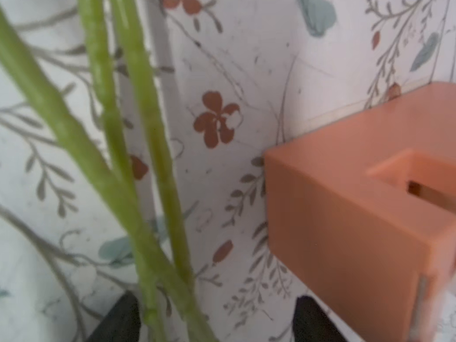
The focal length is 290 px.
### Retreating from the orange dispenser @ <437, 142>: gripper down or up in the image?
down

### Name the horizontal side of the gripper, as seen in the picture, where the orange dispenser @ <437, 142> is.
right

